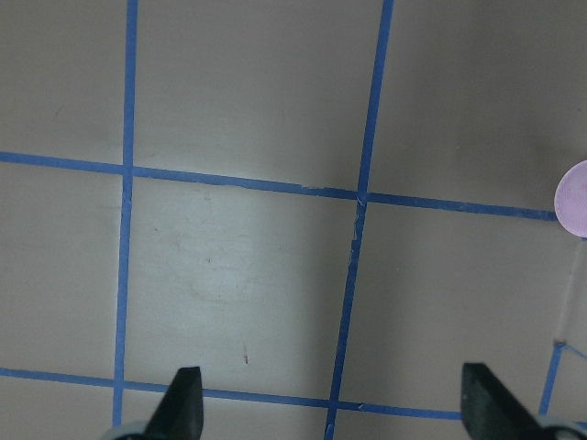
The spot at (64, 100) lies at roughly 41.9 cm from the camera.
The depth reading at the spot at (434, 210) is 44.3 cm.
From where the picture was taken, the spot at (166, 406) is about 11.9 cm away.
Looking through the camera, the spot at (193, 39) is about 41.0 cm away.
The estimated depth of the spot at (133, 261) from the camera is 44.9 cm.
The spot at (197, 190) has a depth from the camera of 43.6 cm.
